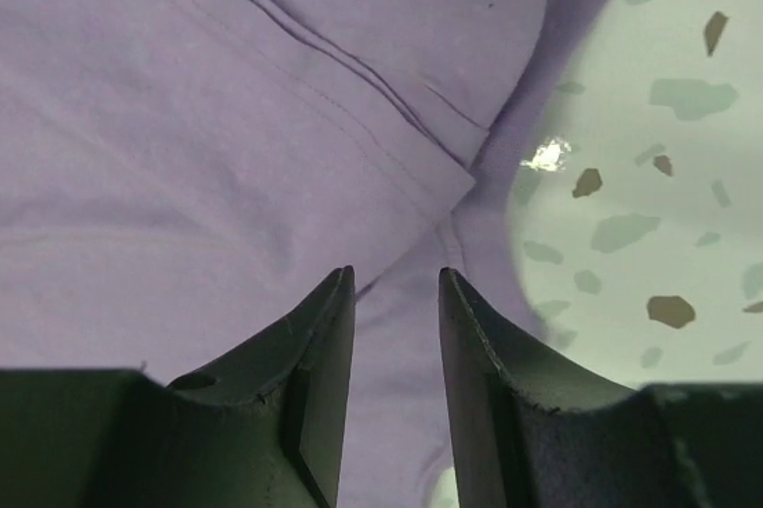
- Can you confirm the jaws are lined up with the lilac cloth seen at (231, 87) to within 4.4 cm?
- No.
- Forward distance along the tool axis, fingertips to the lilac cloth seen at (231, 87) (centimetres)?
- The lilac cloth seen at (231, 87): 8.0 cm.
